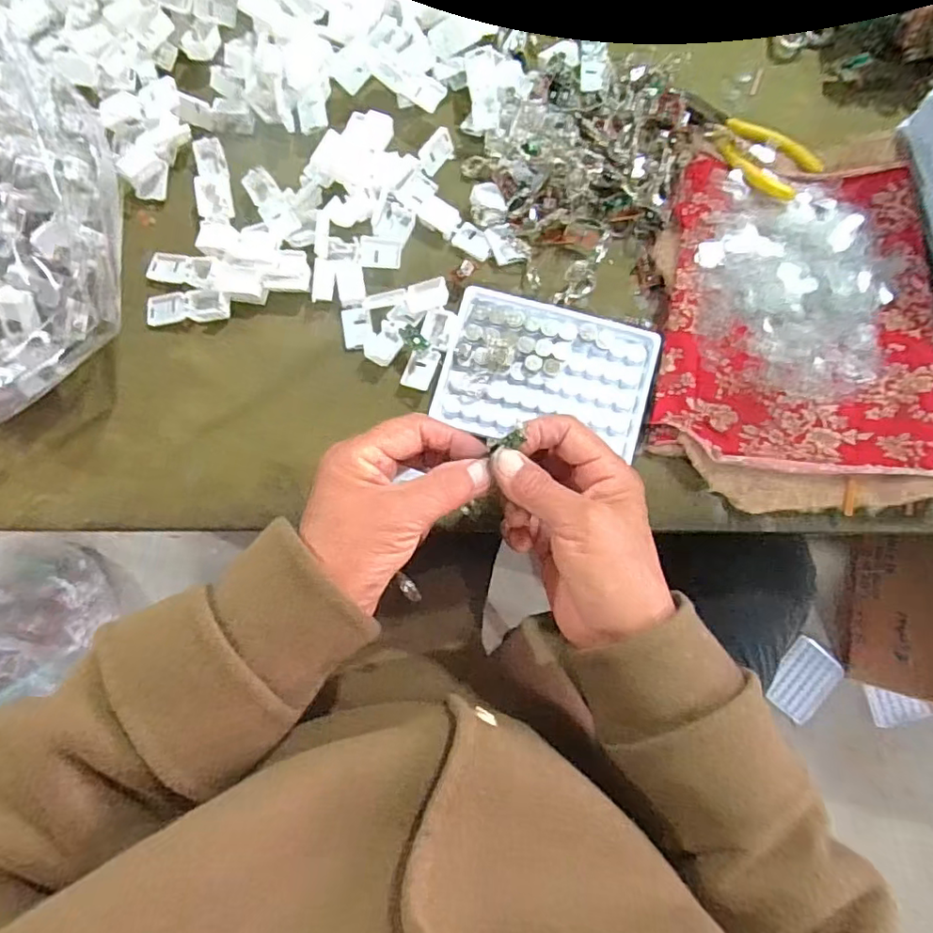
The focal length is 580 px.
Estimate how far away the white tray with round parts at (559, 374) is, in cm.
36.9
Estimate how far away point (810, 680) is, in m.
1.018
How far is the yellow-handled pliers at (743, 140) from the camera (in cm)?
38.1
